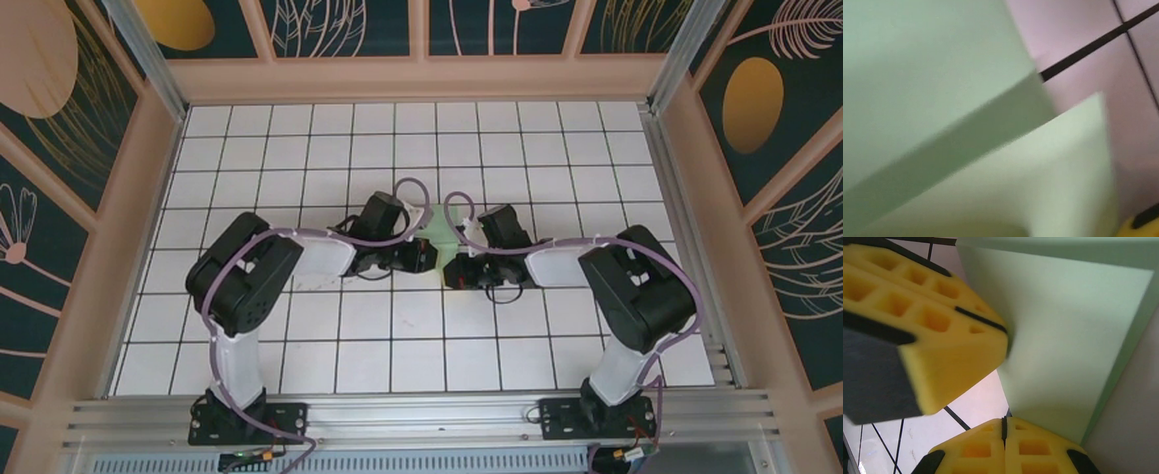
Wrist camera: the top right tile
Query: What distance separates the paper at <970, 186> from the camera? Report lengths in mm. No need to be exact.
Result: 93 mm
Query: Need to know the nearer one: the surface at <973, 23> or the surface at <856, 84>.
Result: The surface at <856, 84>
Query: I want to know how far the surface at <928, 92> is from the camera. Report lengths in mm. No need to be exact.
Result: 96 mm
Query: quick check: the surface at <1147, 114> or the surface at <908, 174> closer to cam?
Result: The surface at <908, 174>
